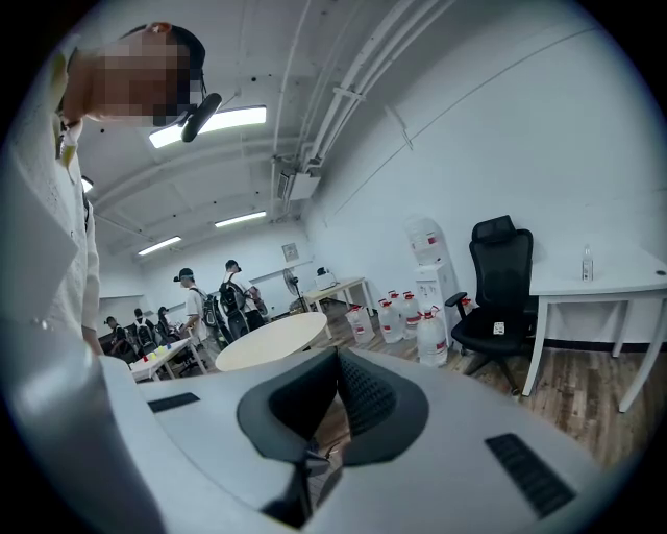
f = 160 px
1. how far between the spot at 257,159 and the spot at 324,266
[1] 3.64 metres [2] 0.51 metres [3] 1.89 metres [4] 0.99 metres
1
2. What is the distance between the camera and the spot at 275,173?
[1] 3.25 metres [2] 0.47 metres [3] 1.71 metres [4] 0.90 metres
1
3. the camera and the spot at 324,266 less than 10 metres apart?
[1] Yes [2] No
1
